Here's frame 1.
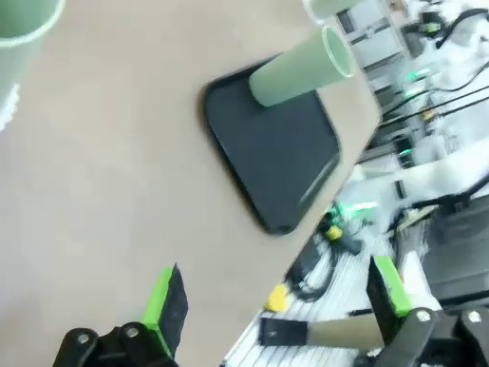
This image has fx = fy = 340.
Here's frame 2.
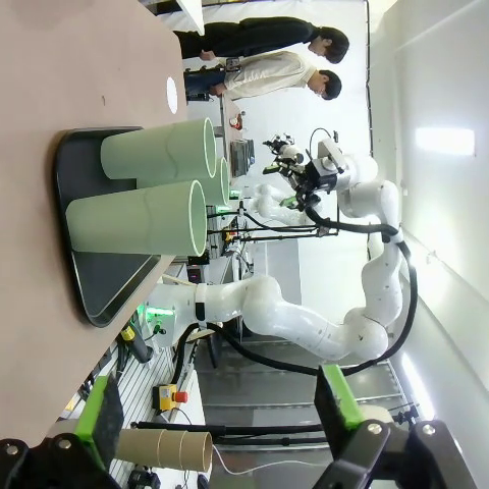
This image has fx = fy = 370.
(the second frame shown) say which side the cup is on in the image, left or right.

Left.

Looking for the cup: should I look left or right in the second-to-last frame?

Right.

